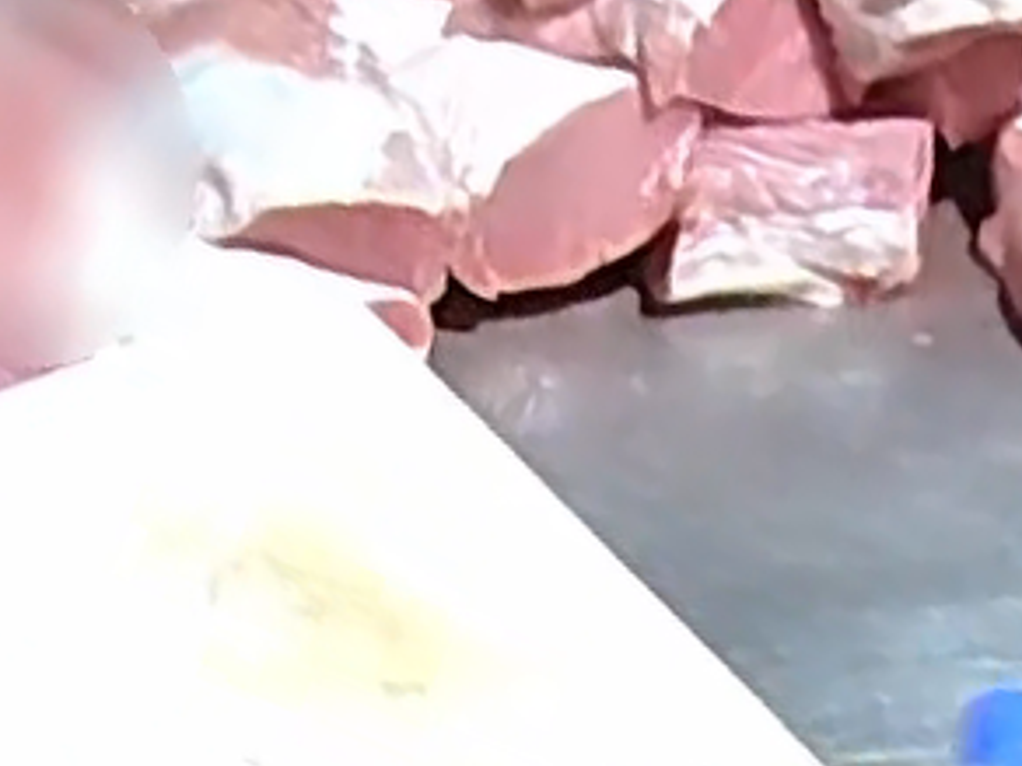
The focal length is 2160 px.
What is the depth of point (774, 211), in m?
0.91
